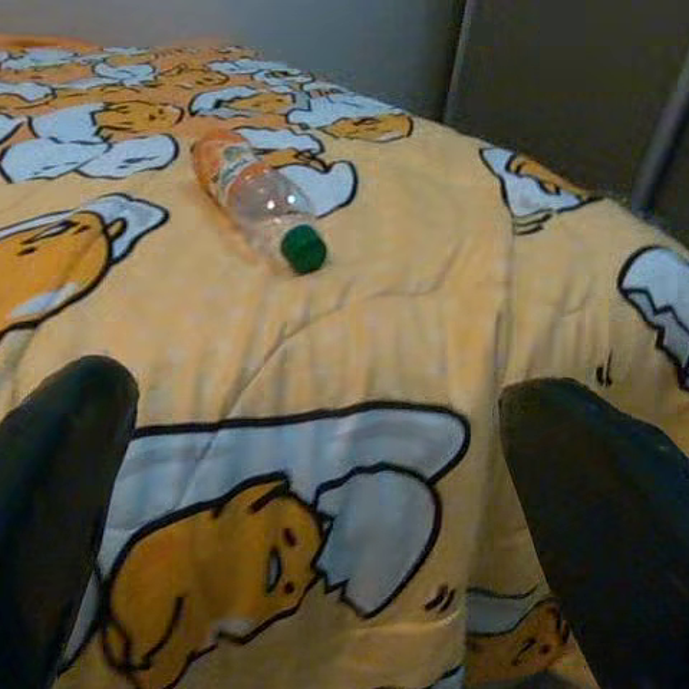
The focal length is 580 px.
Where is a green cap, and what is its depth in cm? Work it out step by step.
Pixel: (302, 250)
Edge pixels: (287, 260), (321, 238)
Apparent size = √((321 - 287)² + (260 - 238)²) = 40 px
True size ≈ 2.7 cm
Distance from the camera = focal length · true size / apparent size = 580 · 2.7 / 40 = 39.1 cm
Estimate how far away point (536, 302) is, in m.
0.38
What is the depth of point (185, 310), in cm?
34.5
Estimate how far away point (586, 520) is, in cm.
7.7
